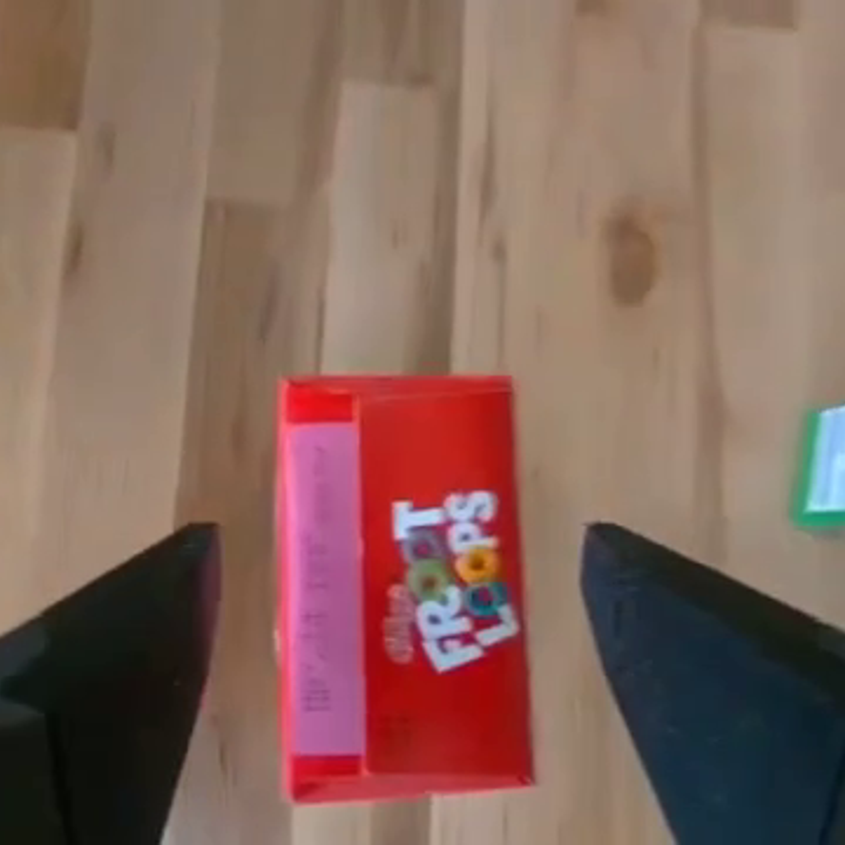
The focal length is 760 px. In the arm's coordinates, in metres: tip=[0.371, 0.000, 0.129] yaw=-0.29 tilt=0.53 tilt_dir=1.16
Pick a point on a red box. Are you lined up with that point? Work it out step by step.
Red box: pixel (402, 583)
Spot straight below the gripper: (396, 562)
Error right in the picture ~ 0.001 m
Error up in the picture ~ -0.004 m
Picture right, in the arm's axes = (cos(yaw), sin(yaw)) = (cos(-0.29), sin(-0.29)) = (0.958, -0.286)
Picture up, in the arm's axes = (-sin(yaw), cos(yaw)) = (0.286, 0.958)
Move = error right * picture right + error up * picture up = 0.001 * (0.958, -0.286) + (-0.004) * (0.286, 0.958) = (0.000, -0.004) m
Target = tip + move = (0.371, 0.000) + (0.000, -0.004) = (0.371, -0.004) m
Length of the move = sqrt(0.000**2 + (-0.004)**2) = 0.004 m
Lined up (within 0.02 m)? 0.004 < 0.02, so yes
